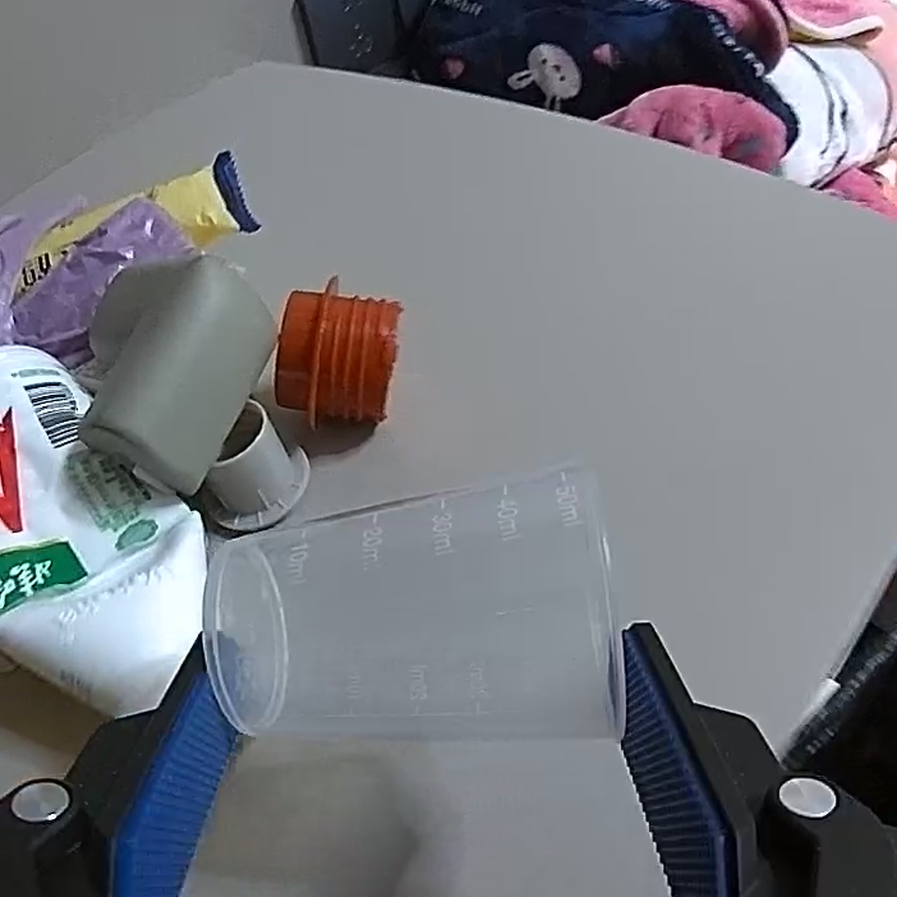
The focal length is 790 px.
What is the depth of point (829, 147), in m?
0.567
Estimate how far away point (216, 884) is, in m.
0.147
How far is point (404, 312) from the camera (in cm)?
26.7
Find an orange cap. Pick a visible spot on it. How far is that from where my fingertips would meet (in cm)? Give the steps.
Where the fingertips would meet: at (433, 666), depth ≈ 12.9 cm
Orange cap: at (332, 366), depth ≈ 20.6 cm
Ahead = object depth − fingertip depth = 20.6 − 12.9 = 7.7 cm
Right of the fingertips ≈ -2.6 cm
Down from the fingertips ≈ -5.9 cm
Straight-line distance = √(ahead² + right² + down²) = √(7.7² + (-2.6)² + (-5.9)²) = 10.0 cm
